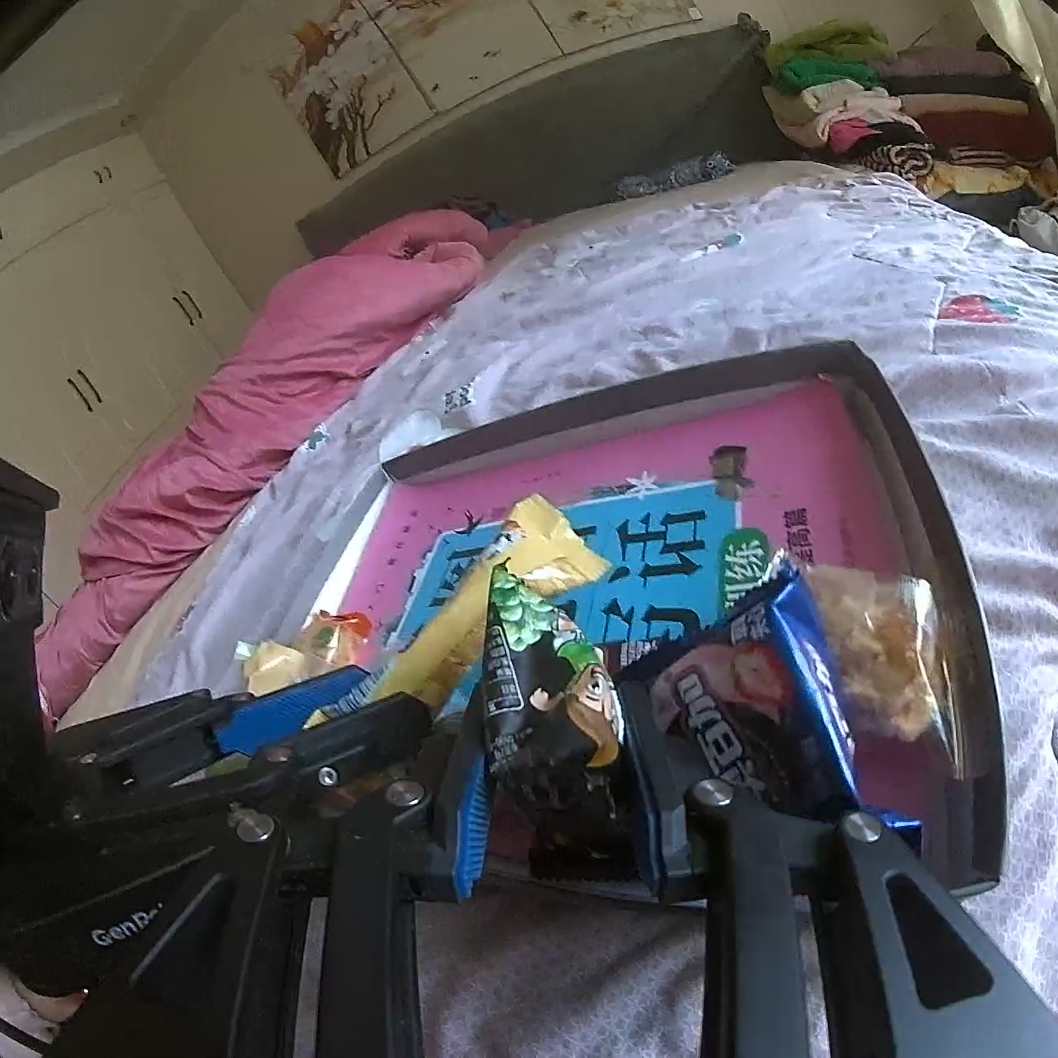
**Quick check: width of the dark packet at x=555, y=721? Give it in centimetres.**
2.7 centimetres.

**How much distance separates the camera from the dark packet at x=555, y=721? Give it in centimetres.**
9.5 centimetres.

